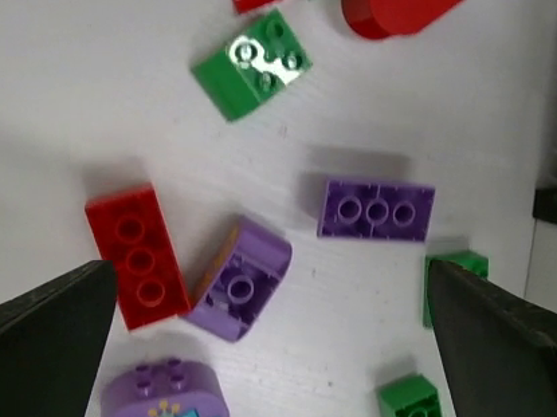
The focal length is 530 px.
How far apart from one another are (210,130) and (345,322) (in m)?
0.137

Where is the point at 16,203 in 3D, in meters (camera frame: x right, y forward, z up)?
(-0.121, 0.243, 0.002)

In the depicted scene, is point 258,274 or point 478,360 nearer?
point 478,360

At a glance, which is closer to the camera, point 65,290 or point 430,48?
point 65,290

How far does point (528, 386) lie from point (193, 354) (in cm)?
22.3

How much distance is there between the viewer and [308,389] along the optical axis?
1.020ft

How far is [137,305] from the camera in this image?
0.820 feet

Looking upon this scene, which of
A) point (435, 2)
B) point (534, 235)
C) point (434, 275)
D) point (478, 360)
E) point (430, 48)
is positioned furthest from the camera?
point (534, 235)

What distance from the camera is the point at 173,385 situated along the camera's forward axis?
0.840ft

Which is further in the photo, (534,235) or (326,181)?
(534,235)

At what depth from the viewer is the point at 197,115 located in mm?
258

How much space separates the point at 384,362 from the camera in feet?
1.059

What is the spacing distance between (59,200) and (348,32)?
0.543ft

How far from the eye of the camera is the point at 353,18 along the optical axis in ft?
0.855

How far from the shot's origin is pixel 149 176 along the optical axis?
25.8cm

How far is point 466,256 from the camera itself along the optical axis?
0.309 metres

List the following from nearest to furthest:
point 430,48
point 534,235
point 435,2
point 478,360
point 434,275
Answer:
point 478,360, point 434,275, point 435,2, point 430,48, point 534,235

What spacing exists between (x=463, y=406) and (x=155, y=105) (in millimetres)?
191

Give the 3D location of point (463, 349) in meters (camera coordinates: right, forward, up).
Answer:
(0.043, 0.119, -0.032)

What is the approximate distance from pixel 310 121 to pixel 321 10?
56 millimetres

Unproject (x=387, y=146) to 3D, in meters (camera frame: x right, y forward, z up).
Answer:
(0.060, 0.291, 0.034)

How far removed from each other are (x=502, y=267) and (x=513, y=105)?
102 mm

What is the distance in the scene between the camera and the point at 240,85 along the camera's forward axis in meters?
0.242
